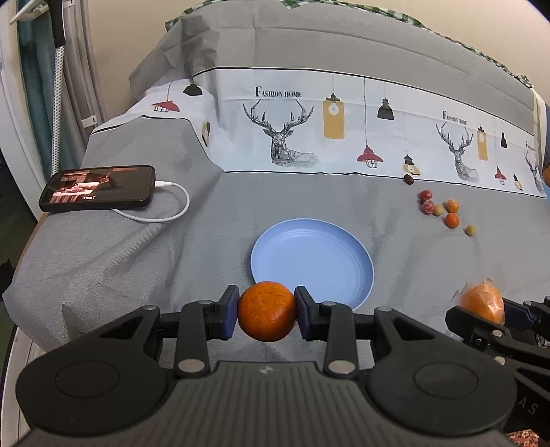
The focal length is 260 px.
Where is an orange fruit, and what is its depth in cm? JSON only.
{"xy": [266, 309], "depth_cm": 12.7}
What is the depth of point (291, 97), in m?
0.64
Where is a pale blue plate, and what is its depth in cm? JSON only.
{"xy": [314, 253], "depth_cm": 44.1}
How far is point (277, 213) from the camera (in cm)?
51.7
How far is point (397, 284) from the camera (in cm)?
39.8
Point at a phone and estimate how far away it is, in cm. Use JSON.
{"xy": [111, 186], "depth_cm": 28.4}
